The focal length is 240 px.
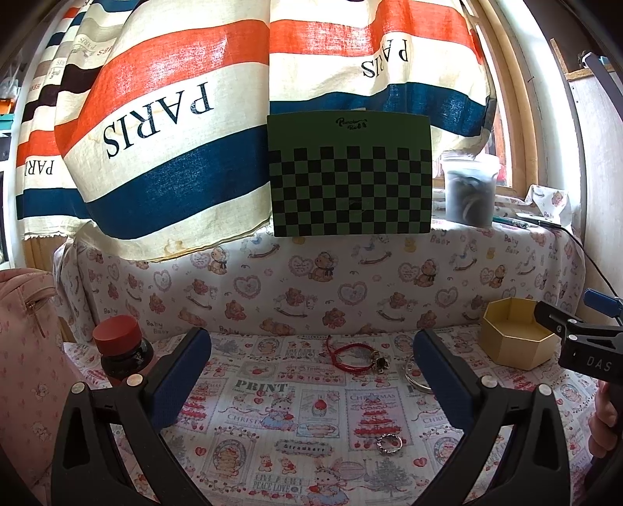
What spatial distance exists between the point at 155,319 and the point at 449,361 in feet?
1.256

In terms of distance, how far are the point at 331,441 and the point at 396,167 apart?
26.1 centimetres

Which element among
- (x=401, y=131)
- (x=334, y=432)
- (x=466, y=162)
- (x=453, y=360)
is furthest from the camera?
(x=466, y=162)

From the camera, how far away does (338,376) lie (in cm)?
23.1

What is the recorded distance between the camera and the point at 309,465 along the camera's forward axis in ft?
0.423

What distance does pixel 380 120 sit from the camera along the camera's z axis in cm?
20.5

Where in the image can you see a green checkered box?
(351, 181)

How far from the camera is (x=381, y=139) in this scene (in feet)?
0.696

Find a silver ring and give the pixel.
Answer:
(388, 444)

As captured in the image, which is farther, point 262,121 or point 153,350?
point 262,121

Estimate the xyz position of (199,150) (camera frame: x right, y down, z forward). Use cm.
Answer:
(-10.6, -10.6, 19.5)

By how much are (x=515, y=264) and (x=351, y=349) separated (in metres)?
0.279

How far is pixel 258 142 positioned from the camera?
0.721ft

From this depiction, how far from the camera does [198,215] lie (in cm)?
22.7

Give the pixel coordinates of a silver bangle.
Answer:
(413, 376)

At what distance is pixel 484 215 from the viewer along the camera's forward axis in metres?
0.267

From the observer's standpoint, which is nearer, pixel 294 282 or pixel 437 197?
pixel 294 282

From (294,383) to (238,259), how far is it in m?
0.159

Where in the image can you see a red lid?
(119, 348)

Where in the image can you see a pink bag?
(23, 350)

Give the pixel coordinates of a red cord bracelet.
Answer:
[352, 356]

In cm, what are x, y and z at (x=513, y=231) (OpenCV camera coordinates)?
(30.0, -4.3, 25.5)

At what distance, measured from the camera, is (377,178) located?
0.227m
